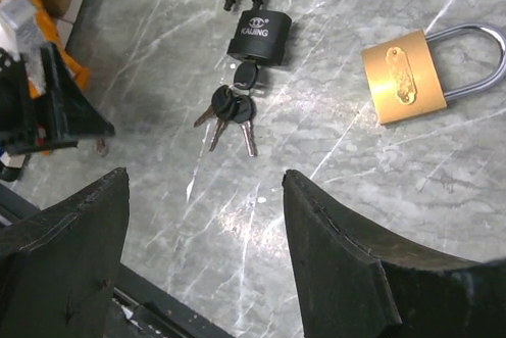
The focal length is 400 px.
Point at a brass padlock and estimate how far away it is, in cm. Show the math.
Pixel: (401, 73)
Endpoints: (432, 35), (450, 100)
Span in pixels = sqrt((450 - 432)^2 + (100 - 35)^2) = 67 px
Physical span: about 5.5 cm
Distance = focal length * physical span / span in pixels = 400 * 5.5 / 67 = 32.8 cm
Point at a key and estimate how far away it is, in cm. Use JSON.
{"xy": [245, 114], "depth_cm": 40.4}
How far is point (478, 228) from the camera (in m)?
0.291
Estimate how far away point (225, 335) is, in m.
0.392
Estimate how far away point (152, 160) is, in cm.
47.2
